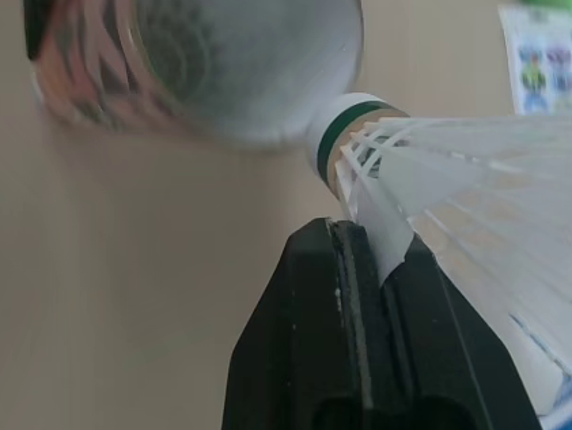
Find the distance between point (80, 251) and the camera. 227 mm.
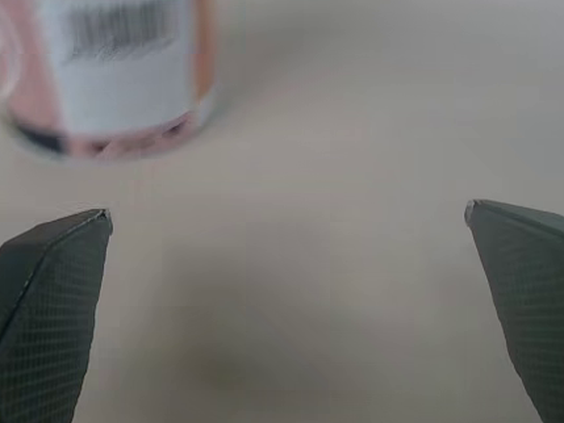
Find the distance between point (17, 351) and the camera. 61 mm.
